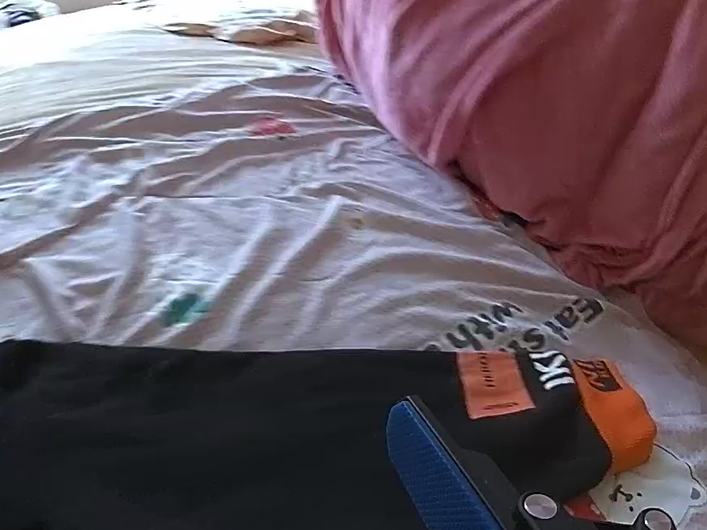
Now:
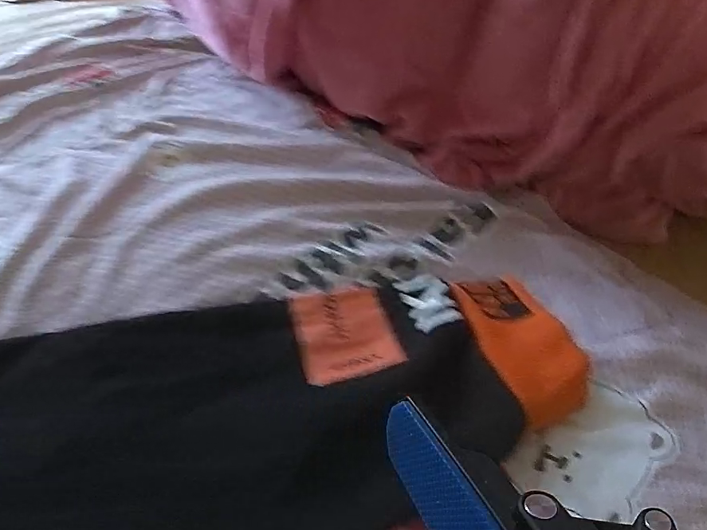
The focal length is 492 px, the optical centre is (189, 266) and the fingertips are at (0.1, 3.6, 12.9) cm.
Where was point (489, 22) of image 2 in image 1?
[623, 156]
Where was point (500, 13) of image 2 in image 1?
[633, 152]
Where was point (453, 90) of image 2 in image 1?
[588, 206]
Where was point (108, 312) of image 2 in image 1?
[319, 343]
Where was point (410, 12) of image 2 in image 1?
[565, 137]
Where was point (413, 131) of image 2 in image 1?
[551, 232]
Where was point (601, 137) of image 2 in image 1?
[689, 257]
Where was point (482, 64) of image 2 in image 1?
[613, 189]
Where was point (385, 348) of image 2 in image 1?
[520, 398]
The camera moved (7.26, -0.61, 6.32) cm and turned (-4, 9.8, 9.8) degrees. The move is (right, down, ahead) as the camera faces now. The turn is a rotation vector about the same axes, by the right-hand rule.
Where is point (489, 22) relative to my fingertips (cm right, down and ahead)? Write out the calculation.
In image 1: (623, 156)
Lens distortion: too large to triangulate
Depth by eye ≈ 20.7 cm
Right of the camera ≈ 16.4 cm
Down from the camera ≈ -13.3 cm
Offset = (right, down, depth) - fingertips = (16.4, -13.3, 20.7) - (0.1, 3.6, 12.9) = (16.3, -16.9, 7.8) cm
Is that point where the fingertips would close? no
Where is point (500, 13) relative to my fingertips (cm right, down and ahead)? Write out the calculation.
In image 1: (633, 152)
Lens distortion: too large to triangulate
Depth by eye ≈ 19.8 cm
Right of the camera ≈ 16.7 cm
Down from the camera ≈ -13.5 cm
Offset = (right, down, depth) - fingertips = (16.7, -13.5, 19.8) - (0.1, 3.6, 12.9) = (16.6, -17.1, 6.9) cm
Is that point where the fingertips would close? no
